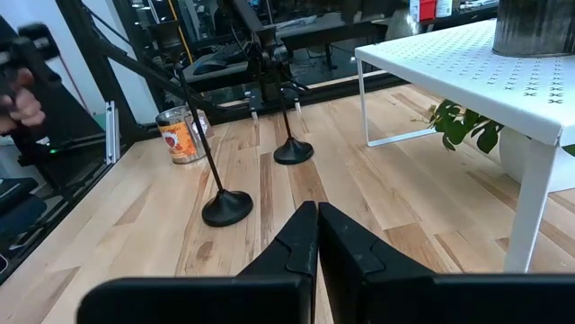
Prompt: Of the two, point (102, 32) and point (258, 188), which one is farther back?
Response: Point (102, 32), it's more distant.

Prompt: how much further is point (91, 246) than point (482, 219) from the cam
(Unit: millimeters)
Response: By about 80mm.

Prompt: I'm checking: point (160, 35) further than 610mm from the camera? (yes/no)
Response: No

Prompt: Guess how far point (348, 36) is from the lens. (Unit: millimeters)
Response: Close to 1259mm.

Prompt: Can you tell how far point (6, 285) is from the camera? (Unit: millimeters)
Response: 347mm.

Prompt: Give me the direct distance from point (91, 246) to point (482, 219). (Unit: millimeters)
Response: approx 479mm

